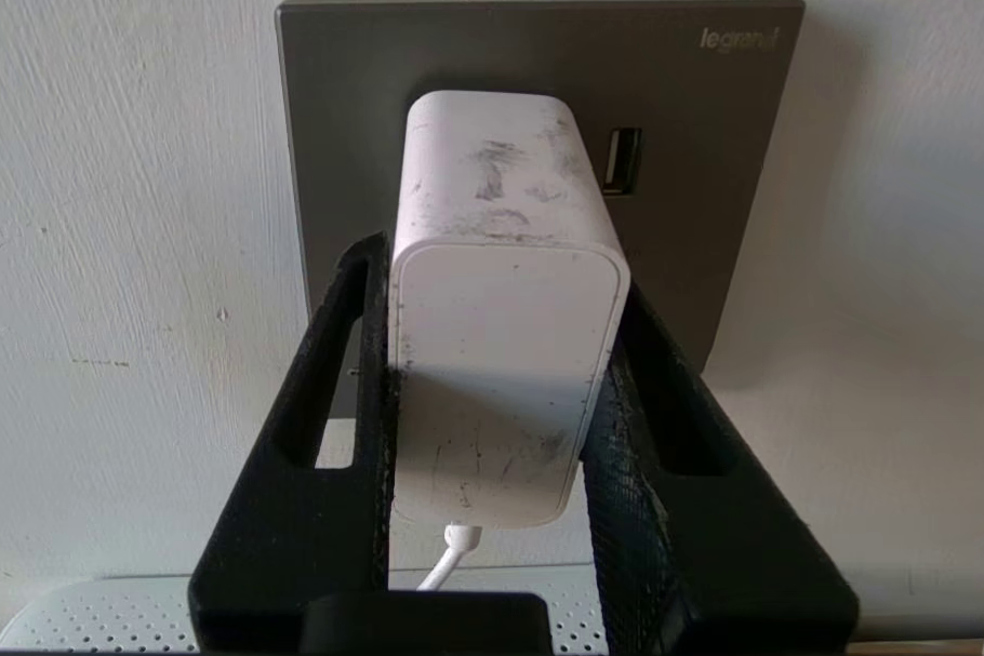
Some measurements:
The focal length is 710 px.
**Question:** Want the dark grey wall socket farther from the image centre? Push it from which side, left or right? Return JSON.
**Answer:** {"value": "left"}

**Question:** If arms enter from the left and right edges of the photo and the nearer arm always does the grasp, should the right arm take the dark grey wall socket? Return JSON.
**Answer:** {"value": "yes"}

